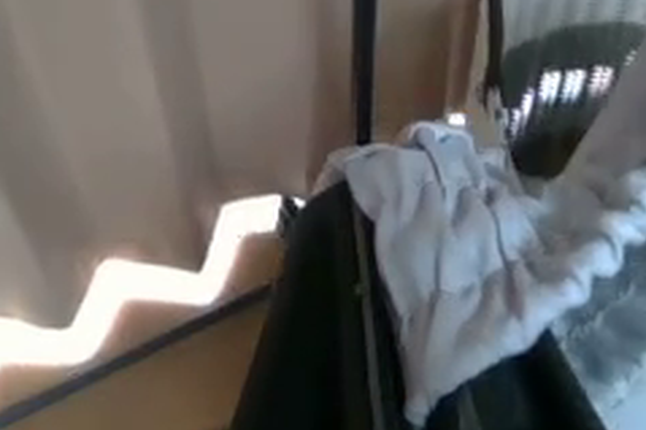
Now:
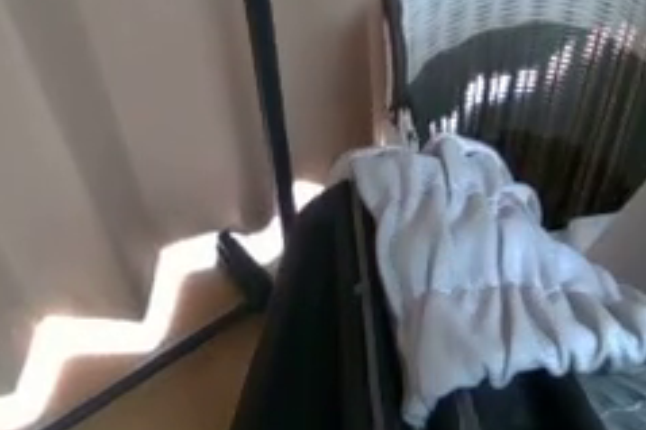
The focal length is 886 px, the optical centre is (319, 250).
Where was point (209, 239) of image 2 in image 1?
[271, 201]
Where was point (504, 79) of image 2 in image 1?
[580, 75]
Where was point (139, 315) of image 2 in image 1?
[197, 267]
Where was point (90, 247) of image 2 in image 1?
[162, 195]
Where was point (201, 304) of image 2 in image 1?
[255, 265]
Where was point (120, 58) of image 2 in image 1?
[216, 14]
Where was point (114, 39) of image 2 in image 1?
out of view
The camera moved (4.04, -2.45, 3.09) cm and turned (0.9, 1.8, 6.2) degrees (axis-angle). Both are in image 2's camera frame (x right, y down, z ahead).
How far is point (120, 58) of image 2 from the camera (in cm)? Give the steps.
Match in image 1: (216, 14)
Lens distortion: small
With the camera's turn undone = (216, 14) rotated by (-0.9, -1.8, -6.2) degrees = (164, 42)
Parallax in x = 164 - 120 = 44 px
Pixels from centre = 164 - 319 = -155 px
Depth = (focal length * move right - pixels from centre * move ahead) / parallax = (886 * 4.04 - (-155) * 3.09) / 44 = (3579.44 - (-478.95)) / 44 = 4058.39 / 44 = 92.2 cm
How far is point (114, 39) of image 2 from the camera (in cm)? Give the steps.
Match in image 1: out of view, so can't triangulate
Depth by eye: about 89.2 cm
